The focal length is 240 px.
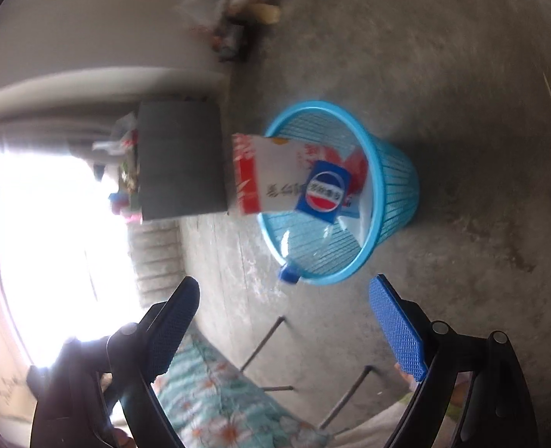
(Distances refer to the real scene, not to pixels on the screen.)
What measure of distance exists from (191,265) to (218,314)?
0.51 m

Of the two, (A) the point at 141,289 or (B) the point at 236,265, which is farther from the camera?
(A) the point at 141,289

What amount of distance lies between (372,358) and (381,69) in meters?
0.62

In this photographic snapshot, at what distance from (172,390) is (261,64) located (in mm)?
2096

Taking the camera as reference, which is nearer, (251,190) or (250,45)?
(251,190)

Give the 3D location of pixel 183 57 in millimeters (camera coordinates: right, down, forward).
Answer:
(-426, -743, 812)

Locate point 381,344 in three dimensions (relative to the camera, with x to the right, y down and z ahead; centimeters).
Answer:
(23.2, 27.0, 43.9)

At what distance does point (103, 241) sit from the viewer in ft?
6.00

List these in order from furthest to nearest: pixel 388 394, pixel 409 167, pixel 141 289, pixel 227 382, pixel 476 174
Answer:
pixel 141 289 → pixel 227 382 → pixel 388 394 → pixel 409 167 → pixel 476 174

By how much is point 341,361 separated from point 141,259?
2.14 metres

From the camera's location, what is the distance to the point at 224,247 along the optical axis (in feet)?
3.35

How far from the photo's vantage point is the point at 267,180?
33.7 cm

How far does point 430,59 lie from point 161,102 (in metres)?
1.07

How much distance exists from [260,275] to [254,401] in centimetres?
101.4

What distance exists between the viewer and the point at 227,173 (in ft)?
3.06

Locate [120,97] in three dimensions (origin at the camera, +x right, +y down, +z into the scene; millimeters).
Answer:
(-807, -636, 892)

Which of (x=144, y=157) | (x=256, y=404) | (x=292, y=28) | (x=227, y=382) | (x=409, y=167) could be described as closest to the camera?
(x=409, y=167)

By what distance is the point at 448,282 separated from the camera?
31.6 centimetres

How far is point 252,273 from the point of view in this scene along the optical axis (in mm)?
828

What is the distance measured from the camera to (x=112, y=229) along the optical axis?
1882mm

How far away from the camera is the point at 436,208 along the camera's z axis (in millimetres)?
325

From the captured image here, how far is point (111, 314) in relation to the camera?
6.119 feet

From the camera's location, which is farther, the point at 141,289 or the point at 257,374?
the point at 141,289
